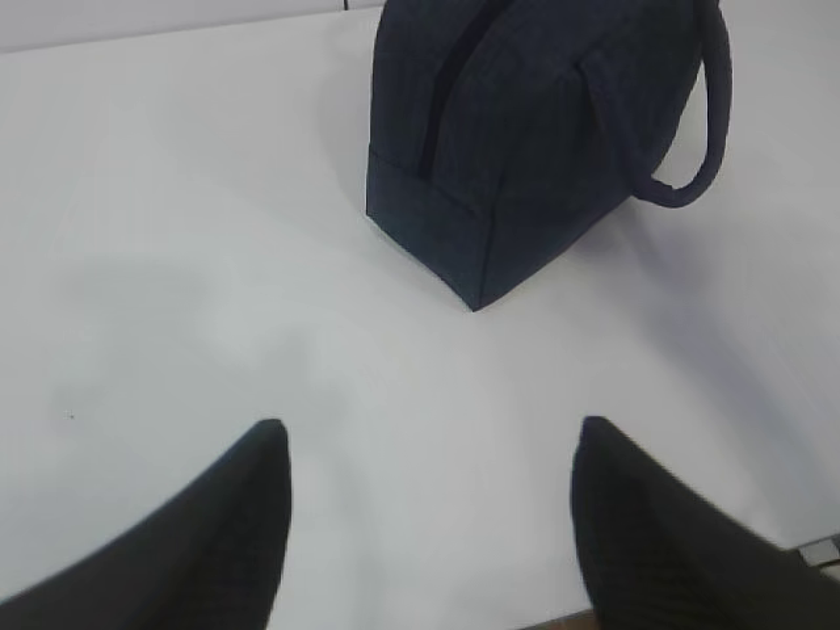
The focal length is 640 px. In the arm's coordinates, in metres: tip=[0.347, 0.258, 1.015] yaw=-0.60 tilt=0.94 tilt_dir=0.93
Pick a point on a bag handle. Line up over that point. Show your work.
Bag handle: at (649, 189)
Where the gripper would land: (393, 619)
Error right in the picture ≈ 0.130 m
Error up in the picture ≈ 0.204 m
Picture right, in the arm's axes = (cos(yaw), sin(yaw)) = (cos(-0.60), sin(-0.60)) = (0.825, -0.565)
Picture up, in the arm's axes = (-sin(yaw), cos(yaw)) = (0.565, 0.825)
Move = error right * picture right + error up * picture up = 0.130 * (0.825, -0.565) + 0.204 * (0.565, 0.825) = (0.223, 0.095) m
Goal = tip + move = (0.347, 0.258) + (0.223, 0.095) = (0.570, 0.353) m
Length of the move = sqrt(0.223^2 + 0.095^2) = 0.242 m
Already lined up (within 0.02 m)? 0.242 >= 0.02, so no
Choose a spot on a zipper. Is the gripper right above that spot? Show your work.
Zipper: at (433, 137)
Where the gripper would land: (393, 619)
Error right in the picture ≈ 0.010 m
Error up in the picture ≈ 0.231 m
Picture right, in the arm's axes = (cos(yaw), sin(yaw)) = (cos(-0.60), sin(-0.60)) = (0.825, -0.565)
Picture up, in the arm's axes = (-sin(yaw), cos(yaw)) = (0.565, 0.825)
Move = error right * picture right + error up * picture up = 0.010 * (0.825, -0.565) + 0.231 * (0.565, 0.825) = (0.139, 0.185) m
Goal = tip + move = (0.347, 0.258) + (0.139, 0.185) = (0.486, 0.443) m
Length of the move = sqrt(0.139^2 + 0.185^2) = 0.231 m
Lined up (within 0.02 m)? 0.231 >= 0.02, so no
